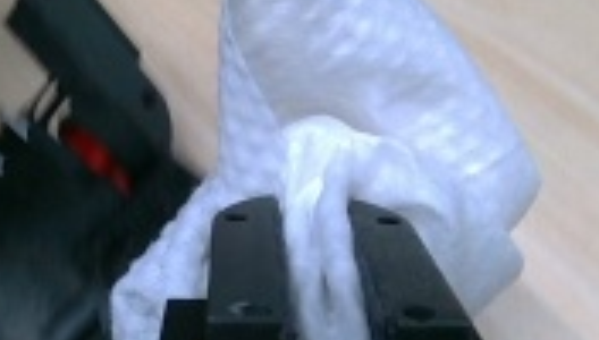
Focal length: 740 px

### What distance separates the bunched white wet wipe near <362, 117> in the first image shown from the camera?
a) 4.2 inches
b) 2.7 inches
a

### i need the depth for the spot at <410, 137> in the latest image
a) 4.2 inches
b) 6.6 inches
a

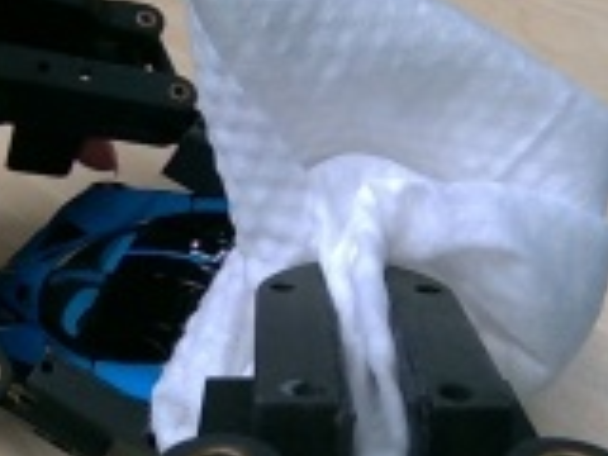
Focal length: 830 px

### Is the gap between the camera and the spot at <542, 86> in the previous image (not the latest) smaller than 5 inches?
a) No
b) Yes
a

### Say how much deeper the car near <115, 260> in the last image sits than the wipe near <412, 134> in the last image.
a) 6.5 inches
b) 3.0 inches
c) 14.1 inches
b

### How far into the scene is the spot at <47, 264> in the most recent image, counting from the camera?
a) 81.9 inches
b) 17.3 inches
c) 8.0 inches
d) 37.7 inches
c

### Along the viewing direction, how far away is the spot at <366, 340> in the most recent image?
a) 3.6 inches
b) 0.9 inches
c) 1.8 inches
a

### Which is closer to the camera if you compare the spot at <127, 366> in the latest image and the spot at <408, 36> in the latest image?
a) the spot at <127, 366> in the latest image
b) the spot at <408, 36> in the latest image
b

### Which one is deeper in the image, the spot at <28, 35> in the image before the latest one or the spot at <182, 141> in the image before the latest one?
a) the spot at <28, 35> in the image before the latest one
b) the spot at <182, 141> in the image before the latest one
b

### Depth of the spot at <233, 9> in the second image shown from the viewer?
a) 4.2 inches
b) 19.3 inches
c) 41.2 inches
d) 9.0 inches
a

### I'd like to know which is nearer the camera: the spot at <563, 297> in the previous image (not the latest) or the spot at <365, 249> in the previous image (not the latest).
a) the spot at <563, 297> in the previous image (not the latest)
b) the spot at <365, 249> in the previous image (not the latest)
b

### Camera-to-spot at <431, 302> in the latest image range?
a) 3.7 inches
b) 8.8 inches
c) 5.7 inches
a

